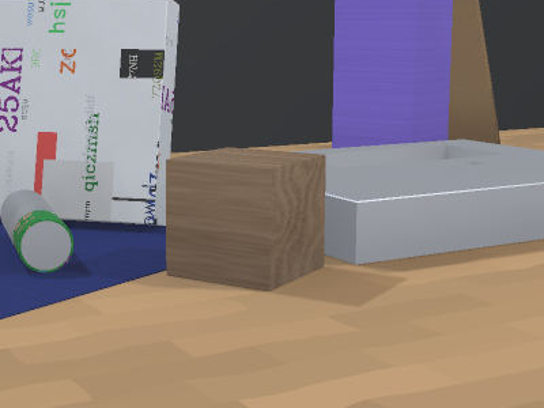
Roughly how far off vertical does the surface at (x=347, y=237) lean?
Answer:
approx. 0°
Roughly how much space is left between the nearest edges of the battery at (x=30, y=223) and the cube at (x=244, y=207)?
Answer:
approx. 36 millimeters
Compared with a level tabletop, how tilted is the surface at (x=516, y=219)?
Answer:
approx. 90°
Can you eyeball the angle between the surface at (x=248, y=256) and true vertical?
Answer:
approx. 0°
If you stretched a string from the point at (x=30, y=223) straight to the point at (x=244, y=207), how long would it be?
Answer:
approx. 82 millimeters
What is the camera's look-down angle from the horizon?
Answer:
approx. 10°
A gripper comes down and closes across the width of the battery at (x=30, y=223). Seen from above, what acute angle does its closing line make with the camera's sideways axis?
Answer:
approx. 20°
